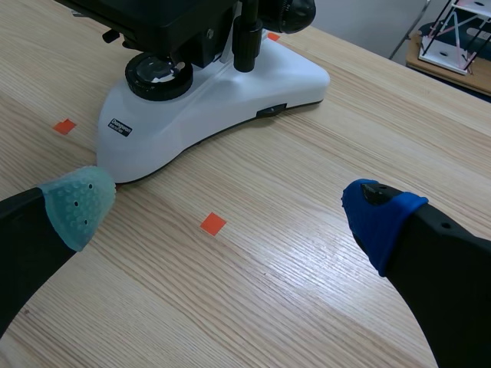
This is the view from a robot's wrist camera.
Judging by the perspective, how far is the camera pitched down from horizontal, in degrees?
59
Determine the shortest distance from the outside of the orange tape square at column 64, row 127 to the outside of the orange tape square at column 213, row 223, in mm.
194
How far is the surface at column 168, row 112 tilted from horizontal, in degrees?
32
